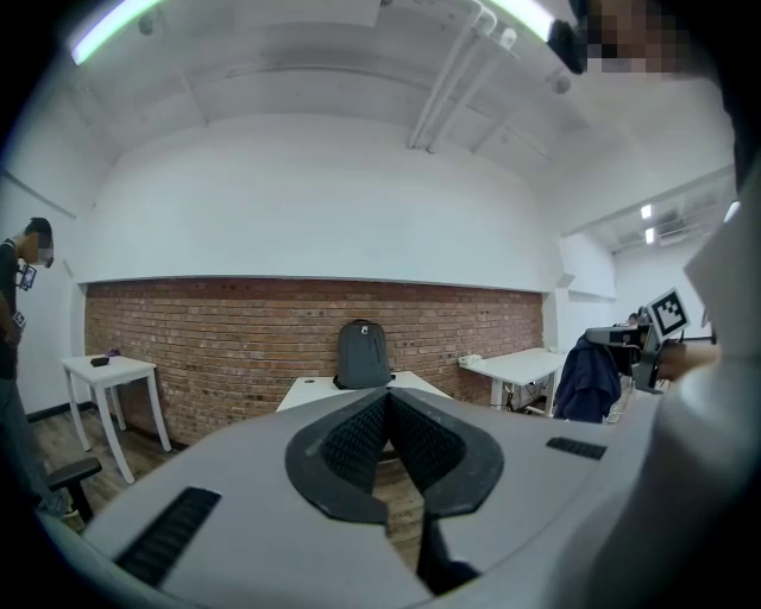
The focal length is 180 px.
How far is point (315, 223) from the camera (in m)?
1.076
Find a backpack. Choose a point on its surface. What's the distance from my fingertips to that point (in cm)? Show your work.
Where the fingertips would meet: at (394, 384), depth ≈ 11.0 cm
Backpack: at (363, 360), depth ≈ 95.6 cm
Forward = object depth − fingertip depth = 95.6 − 11.0 = 84.6 cm
Right of the fingertips ≈ -11.2 cm
Down from the fingertips ≈ 27.2 cm
Total distance = √(forward² + right² + down²) = √(84.6² + (-11.2)² + 27.2²) = 89.6 cm
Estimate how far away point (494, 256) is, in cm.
143.3
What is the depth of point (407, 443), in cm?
8.5
